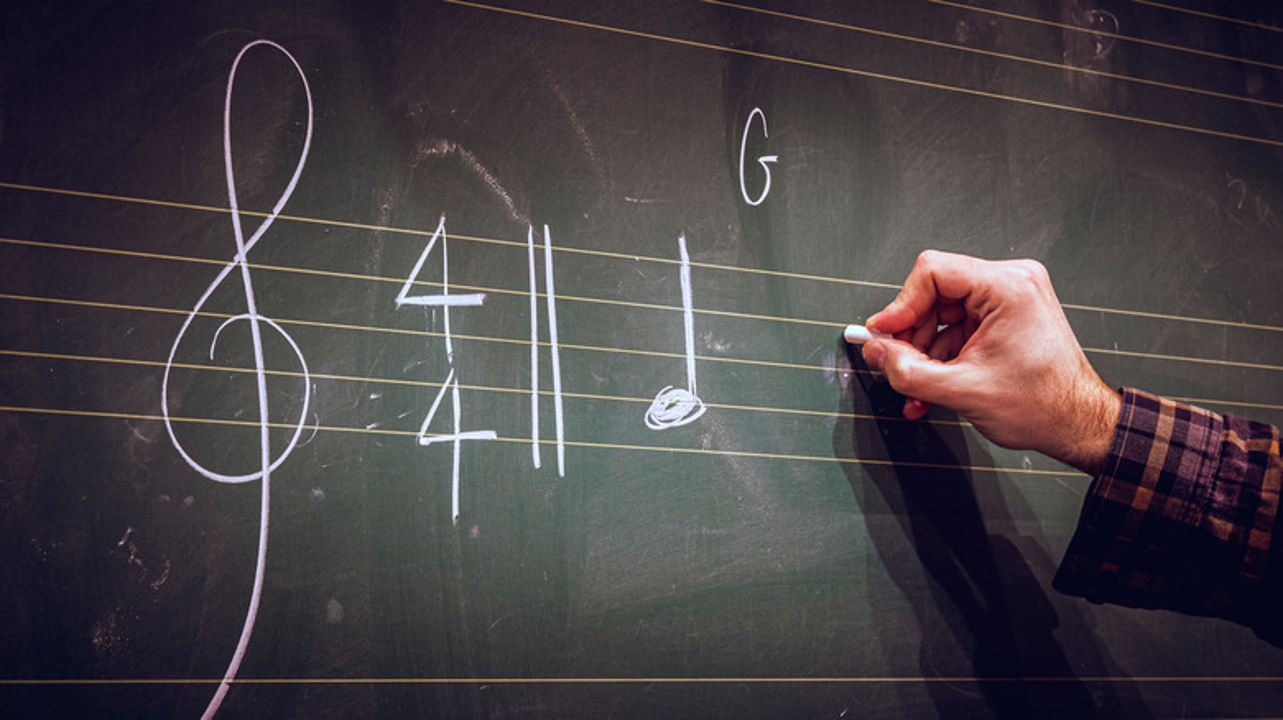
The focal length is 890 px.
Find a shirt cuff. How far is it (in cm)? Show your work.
Pixel: (1173, 515)
Opposite edges: (1150, 607), (1199, 408)
Apparent size = √((1199 − 1150)² + (607 − 408)²) = 205 px
Physical size ≈ 12.0 cm
Distance from the camera = focal length × physical size / apparent size = 890 × 12.0 / 205 = 52.1 cm
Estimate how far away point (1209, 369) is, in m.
0.630
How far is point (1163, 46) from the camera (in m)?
0.648
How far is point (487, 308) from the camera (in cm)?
52.4
